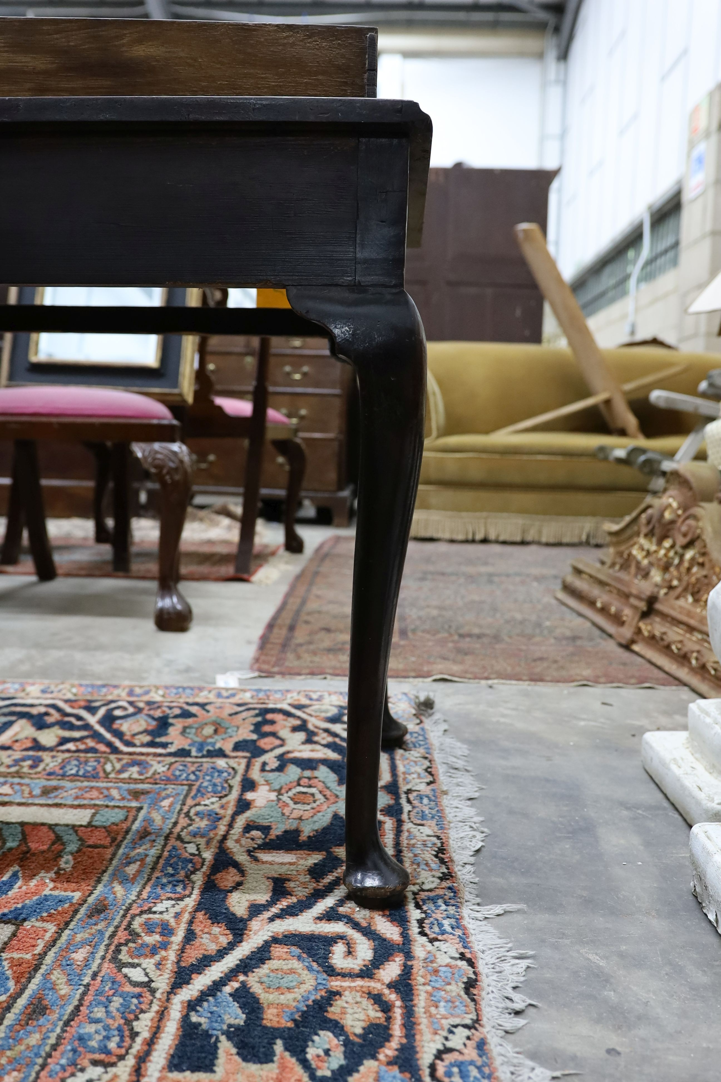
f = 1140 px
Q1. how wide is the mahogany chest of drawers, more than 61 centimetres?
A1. yes

